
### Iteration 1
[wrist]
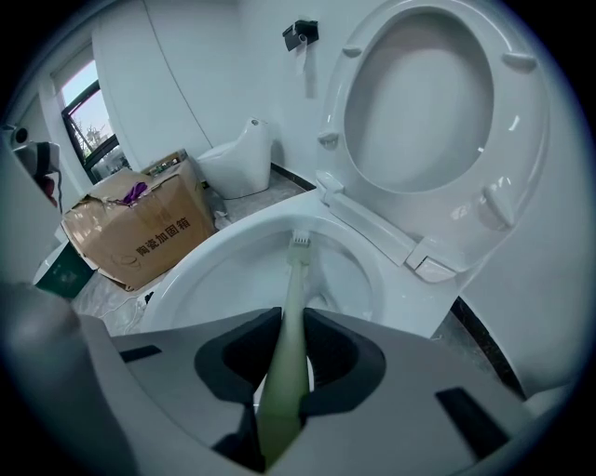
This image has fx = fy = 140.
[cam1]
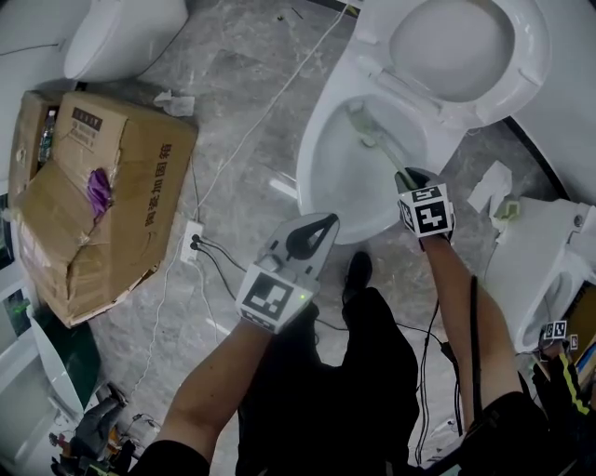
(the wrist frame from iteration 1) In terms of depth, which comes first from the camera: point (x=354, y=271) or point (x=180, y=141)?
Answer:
Point (x=354, y=271)

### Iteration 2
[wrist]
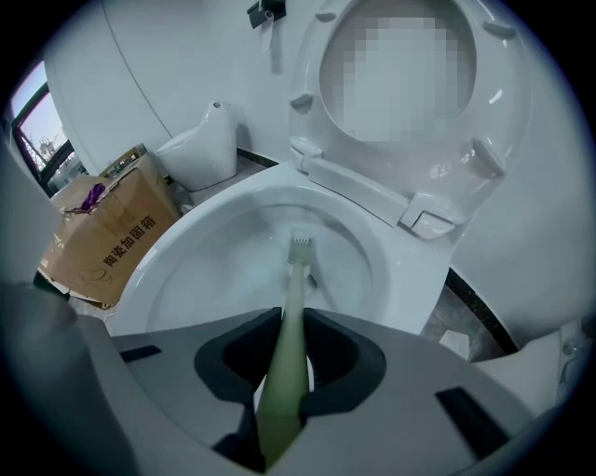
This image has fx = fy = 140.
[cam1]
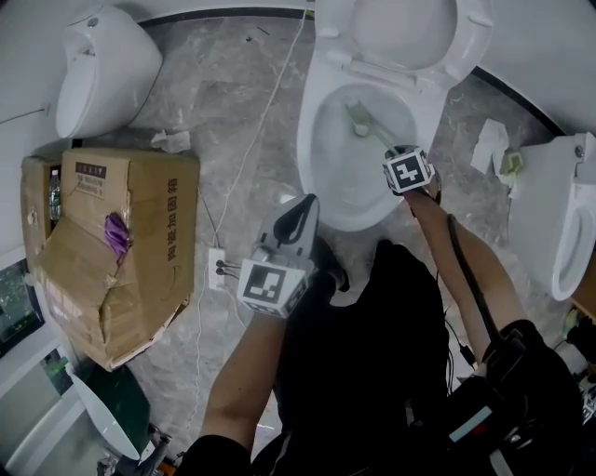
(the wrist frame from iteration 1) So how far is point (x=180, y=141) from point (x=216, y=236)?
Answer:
1694 mm
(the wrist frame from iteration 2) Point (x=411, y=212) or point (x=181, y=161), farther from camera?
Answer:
Point (x=181, y=161)
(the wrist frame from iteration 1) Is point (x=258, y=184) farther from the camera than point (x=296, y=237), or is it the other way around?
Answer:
Point (x=258, y=184)
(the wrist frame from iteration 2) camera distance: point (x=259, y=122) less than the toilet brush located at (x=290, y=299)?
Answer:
No
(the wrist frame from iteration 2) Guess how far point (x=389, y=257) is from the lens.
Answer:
154 mm
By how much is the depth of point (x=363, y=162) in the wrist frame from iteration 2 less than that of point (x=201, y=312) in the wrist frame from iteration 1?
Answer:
65 mm
